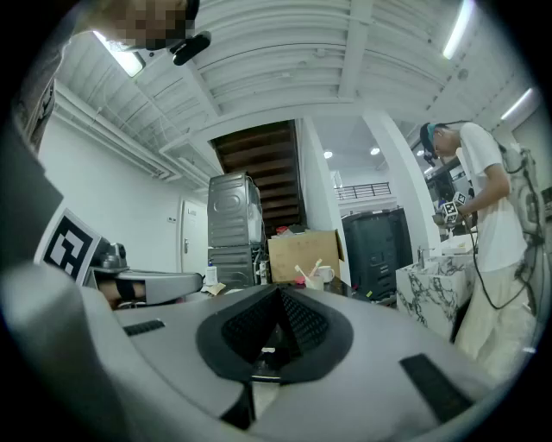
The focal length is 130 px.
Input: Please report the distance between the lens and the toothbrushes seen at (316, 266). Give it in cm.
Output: about 69.7cm
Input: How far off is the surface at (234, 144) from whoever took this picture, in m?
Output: about 1.757m
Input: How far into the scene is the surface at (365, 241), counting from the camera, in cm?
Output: about 114.0cm
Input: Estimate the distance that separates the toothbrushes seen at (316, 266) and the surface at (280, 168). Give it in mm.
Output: about 1765mm
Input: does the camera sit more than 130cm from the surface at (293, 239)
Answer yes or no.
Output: no
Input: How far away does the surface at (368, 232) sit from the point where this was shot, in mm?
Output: about 1149mm
